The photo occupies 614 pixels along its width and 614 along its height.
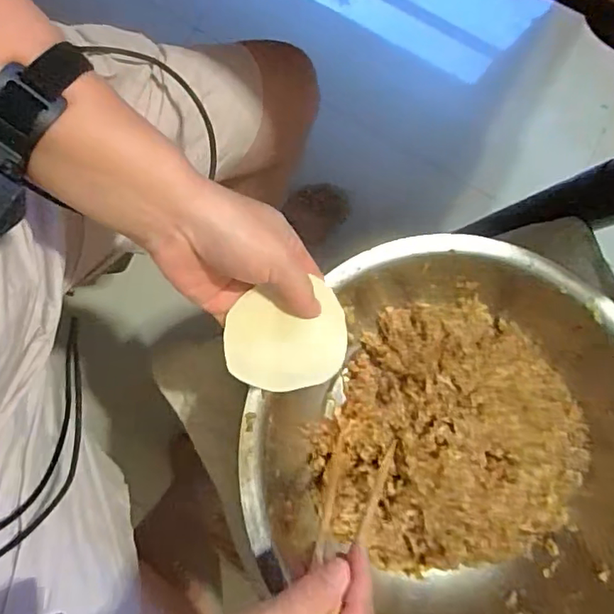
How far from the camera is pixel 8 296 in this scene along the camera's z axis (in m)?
0.343

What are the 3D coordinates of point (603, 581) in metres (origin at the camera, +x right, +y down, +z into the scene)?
(0.224, 0.203, 0.488)

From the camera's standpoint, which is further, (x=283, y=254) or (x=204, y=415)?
(x=204, y=415)

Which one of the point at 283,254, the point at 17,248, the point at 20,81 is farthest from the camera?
the point at 17,248

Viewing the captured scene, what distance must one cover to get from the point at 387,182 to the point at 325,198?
23.2cm

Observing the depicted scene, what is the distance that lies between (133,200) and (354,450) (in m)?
0.313

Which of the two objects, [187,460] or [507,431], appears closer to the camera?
[507,431]

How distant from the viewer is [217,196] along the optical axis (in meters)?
0.293

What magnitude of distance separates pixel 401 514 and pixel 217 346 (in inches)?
8.73

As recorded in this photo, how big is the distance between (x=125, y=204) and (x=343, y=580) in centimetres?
25.7

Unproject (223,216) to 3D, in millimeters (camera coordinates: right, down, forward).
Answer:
(-49, -53, 294)

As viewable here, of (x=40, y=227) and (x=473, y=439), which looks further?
(x=473, y=439)

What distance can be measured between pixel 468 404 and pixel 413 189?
2.185 feet

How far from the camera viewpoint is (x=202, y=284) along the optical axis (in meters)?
0.333

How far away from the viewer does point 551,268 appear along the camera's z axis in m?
0.461

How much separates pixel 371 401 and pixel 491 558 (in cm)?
15.0

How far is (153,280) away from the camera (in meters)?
0.948

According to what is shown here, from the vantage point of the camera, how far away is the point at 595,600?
494 mm

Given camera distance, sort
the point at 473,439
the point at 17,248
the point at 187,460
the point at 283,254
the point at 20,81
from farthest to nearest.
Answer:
the point at 187,460 > the point at 473,439 > the point at 17,248 > the point at 283,254 > the point at 20,81

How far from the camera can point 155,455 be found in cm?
79.8

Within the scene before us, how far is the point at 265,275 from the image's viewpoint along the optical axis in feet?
1.025

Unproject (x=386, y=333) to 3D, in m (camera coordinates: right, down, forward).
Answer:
(0.072, 0.020, 0.534)

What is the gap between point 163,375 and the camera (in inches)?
21.38
